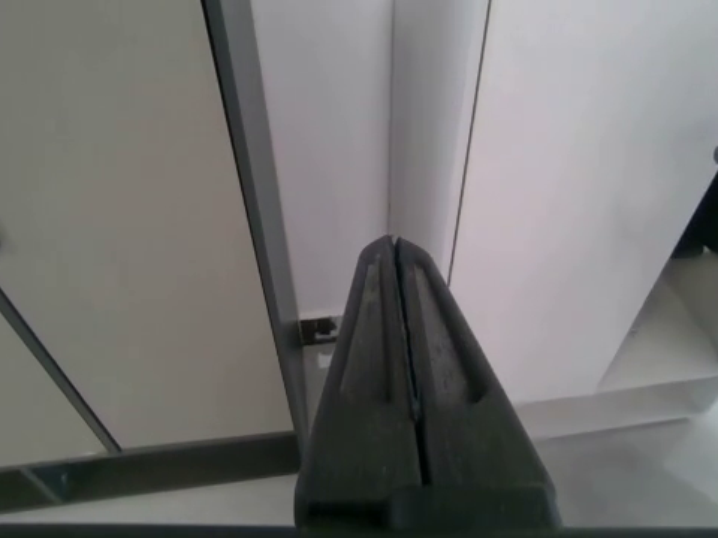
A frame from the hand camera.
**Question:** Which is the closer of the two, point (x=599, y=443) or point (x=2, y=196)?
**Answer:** Point (x=2, y=196).

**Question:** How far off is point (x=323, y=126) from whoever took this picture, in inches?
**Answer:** 25.3in.

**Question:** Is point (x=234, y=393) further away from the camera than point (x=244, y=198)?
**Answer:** Yes.

